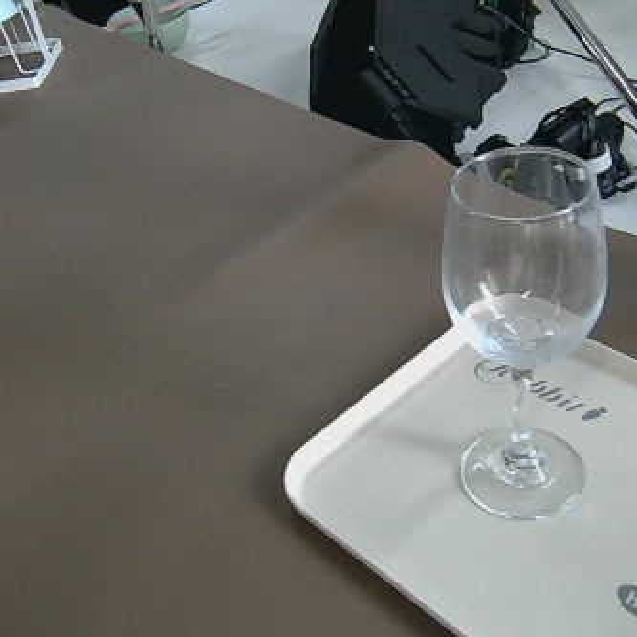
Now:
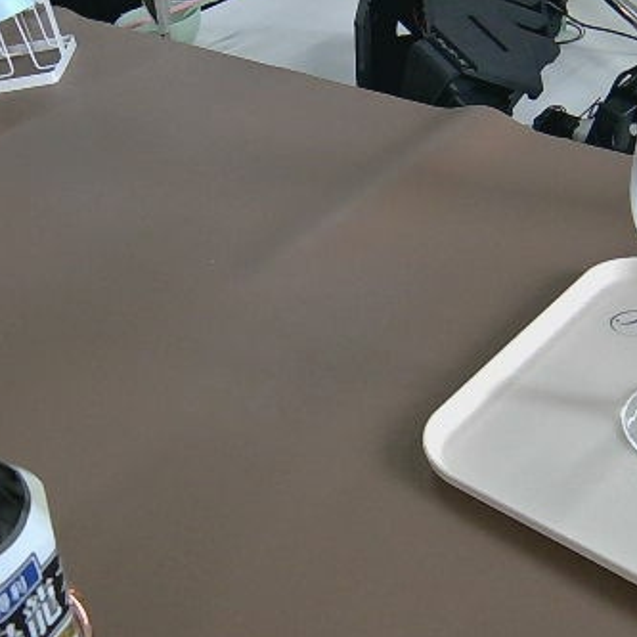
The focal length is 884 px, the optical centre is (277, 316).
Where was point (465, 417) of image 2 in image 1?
[327, 454]
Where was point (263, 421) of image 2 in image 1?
[160, 441]
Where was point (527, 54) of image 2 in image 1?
[470, 85]
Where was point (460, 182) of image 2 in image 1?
[378, 218]
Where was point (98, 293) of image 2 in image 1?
[41, 308]
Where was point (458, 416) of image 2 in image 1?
[321, 451]
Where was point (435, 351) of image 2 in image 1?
[320, 384]
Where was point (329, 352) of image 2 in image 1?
[230, 380]
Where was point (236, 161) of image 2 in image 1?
[185, 182]
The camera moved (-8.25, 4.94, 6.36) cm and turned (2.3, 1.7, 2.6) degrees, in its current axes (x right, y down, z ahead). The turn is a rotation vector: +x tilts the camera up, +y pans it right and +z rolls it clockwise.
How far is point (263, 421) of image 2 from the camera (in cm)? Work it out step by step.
In image 1: (160, 441)
Lens distortion: small
Without the rotation = (160, 441) rotated by (-2.3, -1.7, -2.6) degrees = (139, 484)
Parallax in x = 139 - 263 = -124 px
Pixels from centre = 139 - 277 = -138 px
Depth = (focal length × move right - pixels from centre × move ahead) / parallax = (884 × (-8.25) - (-138) × 6.36) / (-124) = (-7293 - (-877.68)) / (-124) = -6415.32 / (-124) = 51.7 cm
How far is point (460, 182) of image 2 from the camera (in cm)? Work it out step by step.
In image 1: (378, 218)
Lens distortion: small
Without the rotation = (378, 218) rotated by (-2.3, -1.7, -2.6) degrees = (347, 250)
Parallax in x = 347 - 460 = -113 px
Pixels from centre = 347 - 277 = 70 px
Depth = (focal length × move right - pixels from centre × move ahead) / parallax = (884 × (-8.25) - 70 × 6.36) / (-113) = (-7293 - 445.2) / (-113) = -7738.2 / (-113) = 68.5 cm
